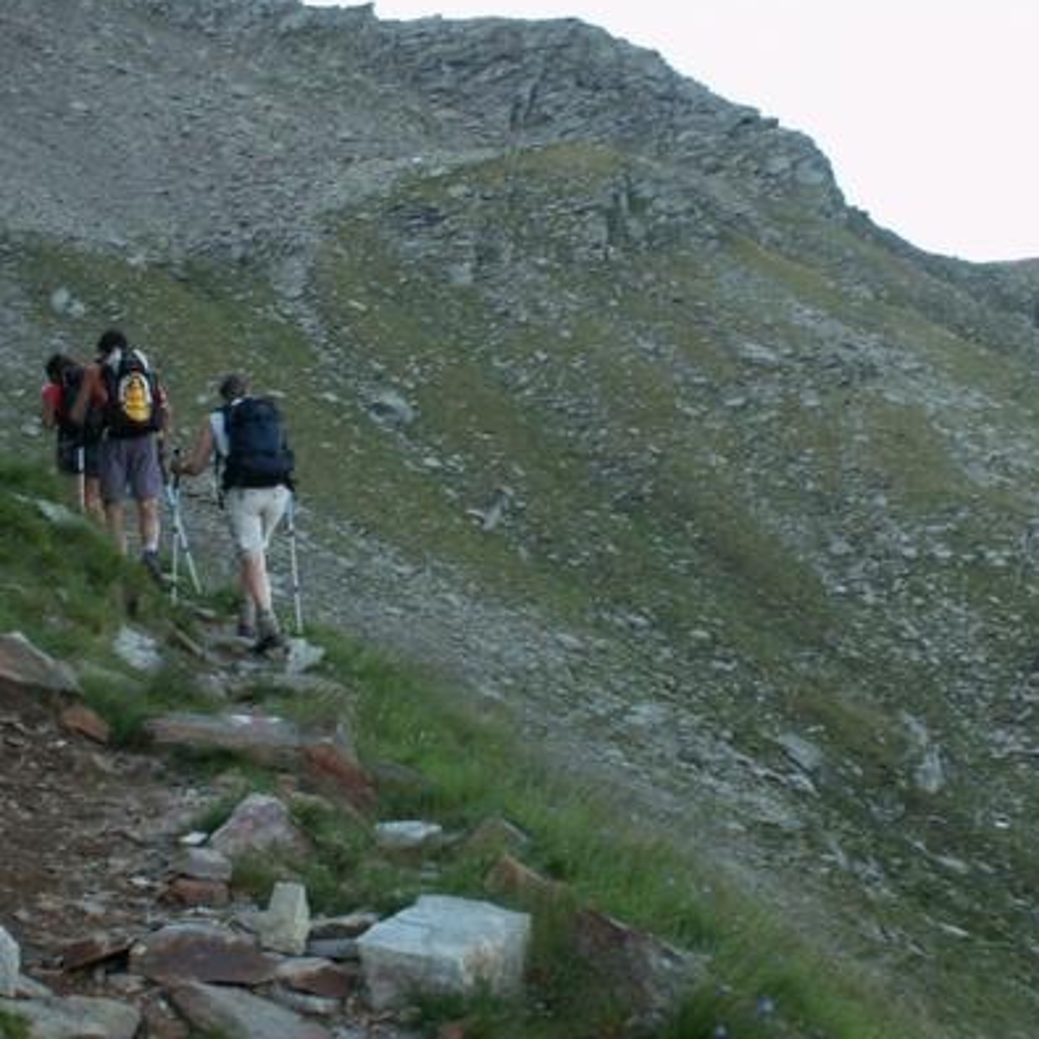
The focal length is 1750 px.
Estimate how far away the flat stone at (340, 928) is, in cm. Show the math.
Edge pixels: (311, 926), (377, 920)
Physical size ≈ 33.4 cm
Size in pixels = √((377 − 311)² + (926 − 920)²) = 66 px
Distance from the camera = focal length × physical size ÷ size in pixels = 1750 × 33.4 ÷ 66 = 885.6 cm
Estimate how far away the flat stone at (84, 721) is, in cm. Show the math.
Edge pixels: (59, 710), (111, 733)
Physical size ≈ 36.5 cm
Size in pixels = √((111 − 59)² + (733 − 710)²) = 57 px
Distance from the camera = focal length × physical size ÷ size in pixels = 1750 × 36.5 ÷ 57 = 1120.6 cm
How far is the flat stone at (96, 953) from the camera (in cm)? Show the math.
Edge pixels: (60, 959), (133, 944)
Physical size ≈ 33.8 cm
Size in pixels = √((133 − 60)² + (959 − 944)²) = 75 px
Distance from the camera = focal length × physical size ÷ size in pixels = 1750 × 33.8 ÷ 75 = 788.7 cm
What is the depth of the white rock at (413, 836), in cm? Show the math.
Edge pixels: (375, 835), (444, 833)
Physical size ≈ 40.6 cm
Size in pixels = √((444 − 375)² + (835 − 833)²) = 69 px
Distance from the camera = focal length × physical size ÷ size in pixels = 1750 × 40.6 ÷ 69 = 1029.7 cm
